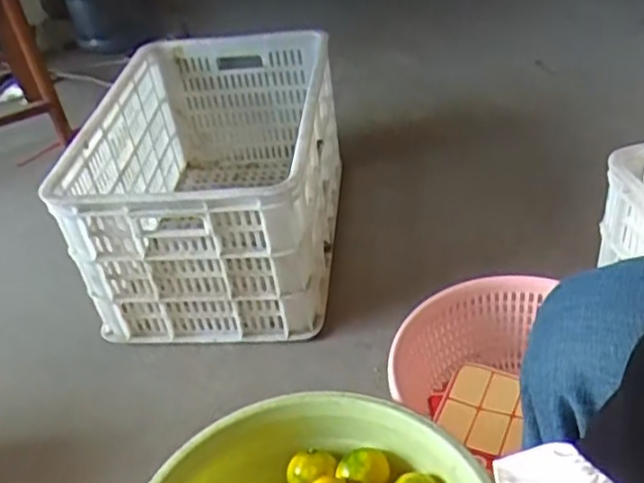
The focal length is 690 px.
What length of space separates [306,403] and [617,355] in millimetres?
499

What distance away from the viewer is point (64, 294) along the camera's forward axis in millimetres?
1124

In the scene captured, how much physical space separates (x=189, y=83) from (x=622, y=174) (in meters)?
0.864

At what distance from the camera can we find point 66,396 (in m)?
1.030

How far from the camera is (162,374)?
40.81 inches

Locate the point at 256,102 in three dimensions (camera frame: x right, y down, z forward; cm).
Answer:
(-13.1, -27.8, 137.5)

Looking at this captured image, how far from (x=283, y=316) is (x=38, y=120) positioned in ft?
2.844

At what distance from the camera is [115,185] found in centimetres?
111.6

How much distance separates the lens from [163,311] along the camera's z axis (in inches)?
40.87

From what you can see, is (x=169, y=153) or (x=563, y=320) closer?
(x=563, y=320)

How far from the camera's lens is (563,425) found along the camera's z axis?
356 millimetres

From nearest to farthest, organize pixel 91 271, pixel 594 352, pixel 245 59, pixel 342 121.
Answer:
pixel 594 352
pixel 91 271
pixel 245 59
pixel 342 121

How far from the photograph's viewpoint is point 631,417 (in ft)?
0.994

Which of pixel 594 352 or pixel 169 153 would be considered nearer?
pixel 594 352

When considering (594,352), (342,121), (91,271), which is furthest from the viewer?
(342,121)

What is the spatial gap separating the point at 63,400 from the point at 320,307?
0.410 meters

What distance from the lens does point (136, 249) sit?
3.116 feet

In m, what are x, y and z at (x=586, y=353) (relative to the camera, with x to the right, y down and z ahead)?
(0.133, 0.056, 0.343)

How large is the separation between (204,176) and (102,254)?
20.19 inches

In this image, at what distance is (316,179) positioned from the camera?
1.059 m

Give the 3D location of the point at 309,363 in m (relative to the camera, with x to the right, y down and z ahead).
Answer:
(-0.019, 0.184, 1.038)

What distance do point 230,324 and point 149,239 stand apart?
0.635 feet

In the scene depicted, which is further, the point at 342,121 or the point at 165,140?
the point at 342,121
